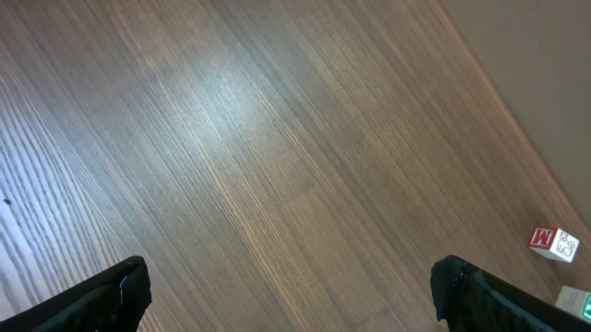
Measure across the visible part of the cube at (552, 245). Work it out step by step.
Real span ≈ 3.8 cm
Endpoints: (547, 258), (559, 229)
Span in the image = √((559 − 547)² + (258 − 229)²) = 31 px
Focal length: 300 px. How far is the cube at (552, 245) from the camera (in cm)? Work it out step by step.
Distance = focal length × real span ÷ span in the image = 300 × 3.8 ÷ 31 = 36.8 cm
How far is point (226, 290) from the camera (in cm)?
32.8
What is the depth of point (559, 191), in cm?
39.0
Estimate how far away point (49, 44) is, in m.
0.34
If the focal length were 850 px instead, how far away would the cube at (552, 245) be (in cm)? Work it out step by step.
Distance = focal length × real span ÷ span in the image = 850 × 3.8 ÷ 31 = 104.2 cm
